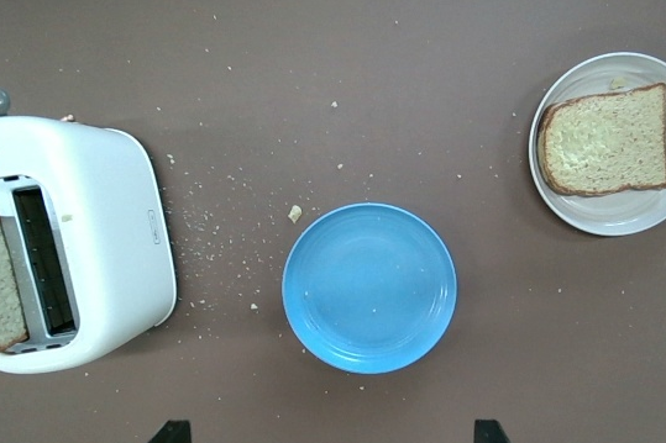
Does the blue plate fit in 50 cm of space side to side?
Yes
What's the bread slice at (601, 142)'s width, in cm? Digits only.
13.9
distance from camera to the bread slice at (601, 142), in cm? Digits only.
52.1
I need to know which of the blue plate and the toaster is farther from the camera.
blue plate
